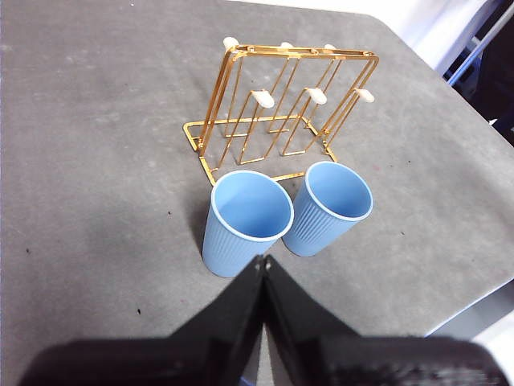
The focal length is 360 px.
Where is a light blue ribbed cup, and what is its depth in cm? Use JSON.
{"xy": [334, 199], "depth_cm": 45.9}
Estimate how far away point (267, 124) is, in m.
0.608
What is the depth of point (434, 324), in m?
0.471
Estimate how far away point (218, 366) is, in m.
0.062
